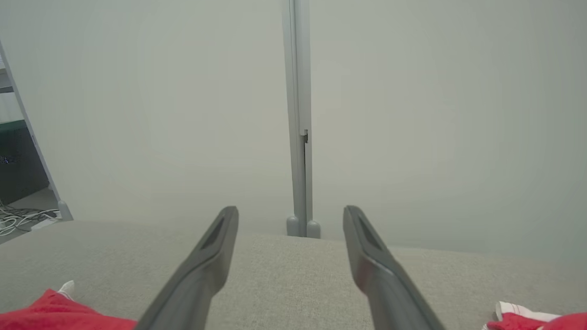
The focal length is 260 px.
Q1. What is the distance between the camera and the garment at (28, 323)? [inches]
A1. approximately 7.7 in

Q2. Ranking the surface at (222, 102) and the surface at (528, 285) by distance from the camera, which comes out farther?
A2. the surface at (222, 102)

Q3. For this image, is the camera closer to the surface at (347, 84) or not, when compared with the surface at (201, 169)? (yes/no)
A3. yes

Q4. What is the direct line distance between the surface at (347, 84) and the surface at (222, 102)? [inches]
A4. approximately 13.1 in

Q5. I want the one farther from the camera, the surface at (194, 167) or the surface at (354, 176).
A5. the surface at (194, 167)

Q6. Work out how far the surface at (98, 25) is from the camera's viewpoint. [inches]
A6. approximately 29.0 in

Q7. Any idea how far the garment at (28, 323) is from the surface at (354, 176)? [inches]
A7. approximately 24.8 in

